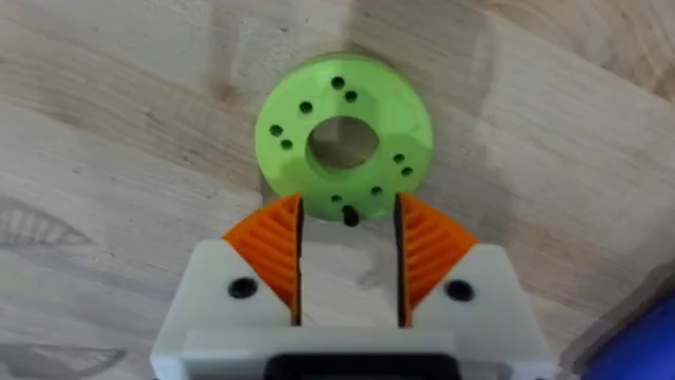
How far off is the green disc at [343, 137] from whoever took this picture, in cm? Roughly 20.8 cm.
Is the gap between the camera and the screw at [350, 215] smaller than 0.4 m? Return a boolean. True
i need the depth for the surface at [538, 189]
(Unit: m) About 0.221 m from the camera.
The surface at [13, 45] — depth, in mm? The camera is 189 mm from the surface at [13, 45].
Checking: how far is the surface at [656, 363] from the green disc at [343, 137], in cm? My estimate is 24.0 cm.
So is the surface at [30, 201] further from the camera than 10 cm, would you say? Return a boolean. True
